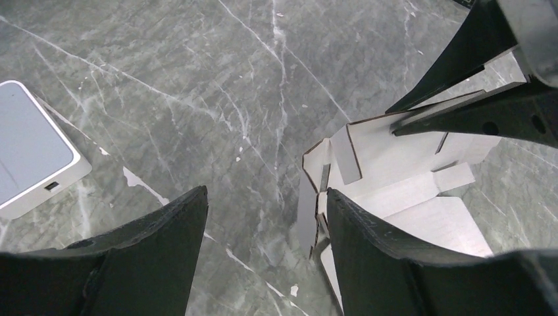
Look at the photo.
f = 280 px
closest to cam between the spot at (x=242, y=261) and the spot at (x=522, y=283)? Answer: The spot at (x=522, y=283).
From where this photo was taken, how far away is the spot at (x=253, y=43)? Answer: 32.9 centimetres.
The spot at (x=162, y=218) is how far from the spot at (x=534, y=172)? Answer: 38.4 centimetres.
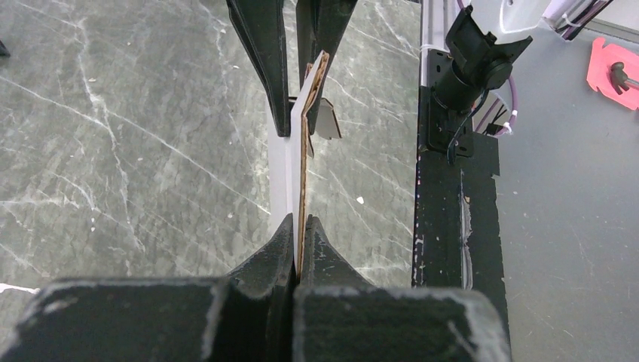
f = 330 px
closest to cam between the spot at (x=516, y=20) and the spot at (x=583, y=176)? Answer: The spot at (x=516, y=20).
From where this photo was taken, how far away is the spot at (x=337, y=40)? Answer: 15.2 centimetres.
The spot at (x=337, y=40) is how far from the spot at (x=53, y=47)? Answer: 48.2 centimetres.
